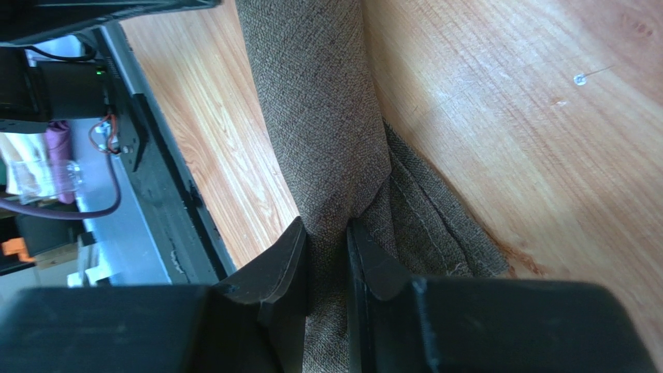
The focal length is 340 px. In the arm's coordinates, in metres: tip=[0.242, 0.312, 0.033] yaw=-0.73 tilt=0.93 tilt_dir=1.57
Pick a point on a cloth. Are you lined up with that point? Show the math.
Cloth: at (358, 175)
Going straight down, the gripper lands at: (355, 212)
Offset right in the picture ≈ 0.019 m
Offset up in the picture ≈ 0.025 m
Picture right, in the arm's axes = (cos(yaw), sin(yaw)) = (cos(-0.73), sin(-0.73)) = (0.745, -0.667)
Picture up, in the arm's axes = (-sin(yaw), cos(yaw)) = (0.667, 0.745)
Move = offset right · picture right + offset up · picture up = 0.019 · (0.745, -0.667) + 0.025 · (0.667, 0.745) = (0.031, 0.006) m
Target = tip + move = (0.242, 0.312) + (0.031, 0.006) = (0.273, 0.318) m
Distance to move = √(0.031² + 0.006²) = 0.032 m
Lined up (within 0.02 m)? 0.032 ≥ 0.02, so no
